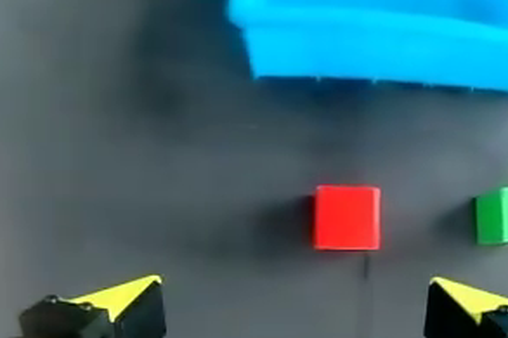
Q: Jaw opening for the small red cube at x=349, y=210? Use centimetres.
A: 3
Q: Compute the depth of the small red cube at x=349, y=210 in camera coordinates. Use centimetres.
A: 17
